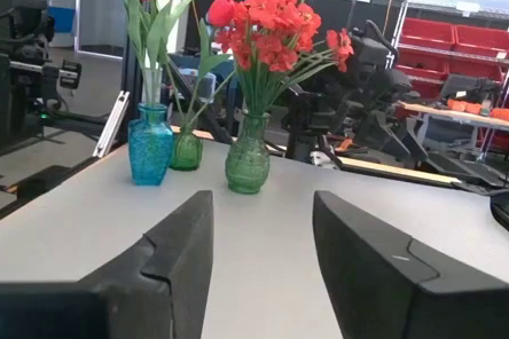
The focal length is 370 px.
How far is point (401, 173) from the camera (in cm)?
78.1
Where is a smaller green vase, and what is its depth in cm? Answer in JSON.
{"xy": [186, 149], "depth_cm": 66.8}
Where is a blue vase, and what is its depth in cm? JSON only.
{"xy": [151, 147], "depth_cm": 56.1}
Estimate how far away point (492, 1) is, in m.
4.039
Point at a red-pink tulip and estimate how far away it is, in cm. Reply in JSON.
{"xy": [219, 9], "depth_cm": 50.4}
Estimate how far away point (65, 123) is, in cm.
81.0
